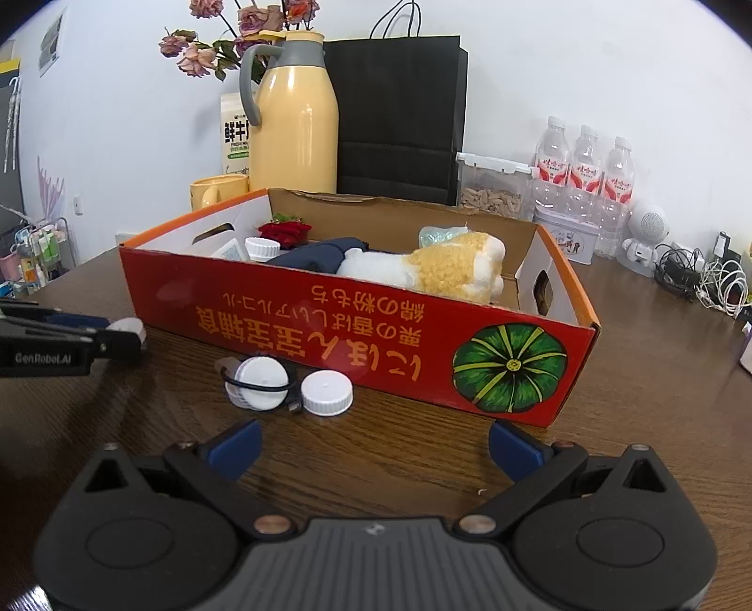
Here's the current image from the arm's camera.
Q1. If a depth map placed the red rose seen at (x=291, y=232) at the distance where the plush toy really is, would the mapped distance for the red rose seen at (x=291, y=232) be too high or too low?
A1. too low

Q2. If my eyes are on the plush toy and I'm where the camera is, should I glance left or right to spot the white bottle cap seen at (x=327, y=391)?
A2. left

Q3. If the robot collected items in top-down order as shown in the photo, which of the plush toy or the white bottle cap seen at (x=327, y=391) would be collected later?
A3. the white bottle cap

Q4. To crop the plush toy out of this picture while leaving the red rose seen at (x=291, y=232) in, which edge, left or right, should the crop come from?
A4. right

